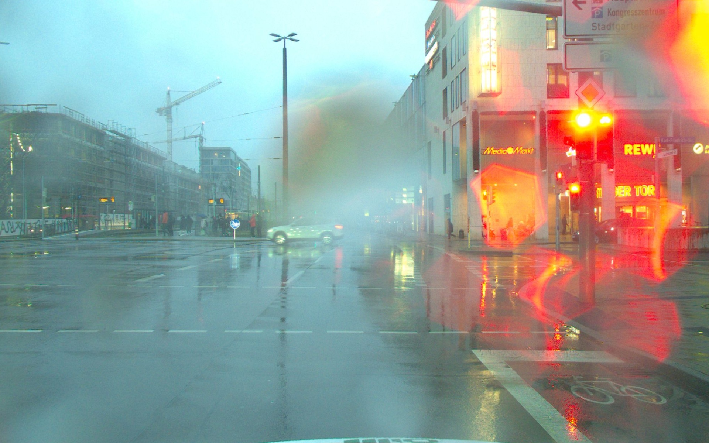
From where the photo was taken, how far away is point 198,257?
3858cm

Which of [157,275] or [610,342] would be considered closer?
[610,342]

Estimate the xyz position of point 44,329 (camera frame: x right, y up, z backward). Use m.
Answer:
(-4.14, -1.40, -7.80)

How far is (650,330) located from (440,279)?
4825 cm

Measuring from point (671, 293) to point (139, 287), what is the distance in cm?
1061

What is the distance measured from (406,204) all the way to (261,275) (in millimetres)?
21201

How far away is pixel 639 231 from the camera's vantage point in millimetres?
25787

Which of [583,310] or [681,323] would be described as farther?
[583,310]

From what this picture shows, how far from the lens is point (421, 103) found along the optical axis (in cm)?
5595

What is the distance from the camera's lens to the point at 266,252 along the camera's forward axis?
39.5m

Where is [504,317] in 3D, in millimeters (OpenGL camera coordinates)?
(2295, -1514, -9498)

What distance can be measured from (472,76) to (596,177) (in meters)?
41.4

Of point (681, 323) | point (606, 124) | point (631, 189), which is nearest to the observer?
point (681, 323)

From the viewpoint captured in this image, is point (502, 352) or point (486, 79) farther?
point (486, 79)

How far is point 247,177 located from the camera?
3924cm

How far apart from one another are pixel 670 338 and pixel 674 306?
2678 mm

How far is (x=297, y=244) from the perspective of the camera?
33.8 m

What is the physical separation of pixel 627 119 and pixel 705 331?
45.2 m

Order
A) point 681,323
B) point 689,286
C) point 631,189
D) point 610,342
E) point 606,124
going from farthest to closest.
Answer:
point 631,189 → point 606,124 → point 689,286 → point 681,323 → point 610,342

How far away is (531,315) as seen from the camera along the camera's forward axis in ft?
35.8

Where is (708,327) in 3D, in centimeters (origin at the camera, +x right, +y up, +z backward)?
(470, -141, -806)

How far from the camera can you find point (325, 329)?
26.7 feet

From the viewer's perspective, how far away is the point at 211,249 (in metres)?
38.8
